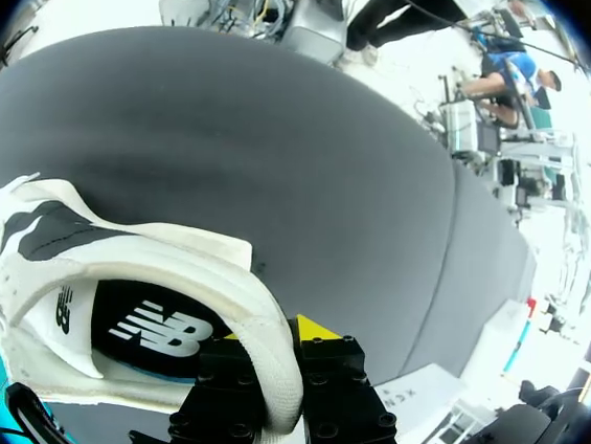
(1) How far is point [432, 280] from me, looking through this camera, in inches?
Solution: ~10.3 inches.
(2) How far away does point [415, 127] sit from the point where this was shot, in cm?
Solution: ~22.0 centimetres.
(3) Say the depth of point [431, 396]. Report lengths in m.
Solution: ~0.228 metres.
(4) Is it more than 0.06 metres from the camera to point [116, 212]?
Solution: Yes.
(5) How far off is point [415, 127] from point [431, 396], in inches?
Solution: ~16.2 inches.
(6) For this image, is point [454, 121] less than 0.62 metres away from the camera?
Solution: No.
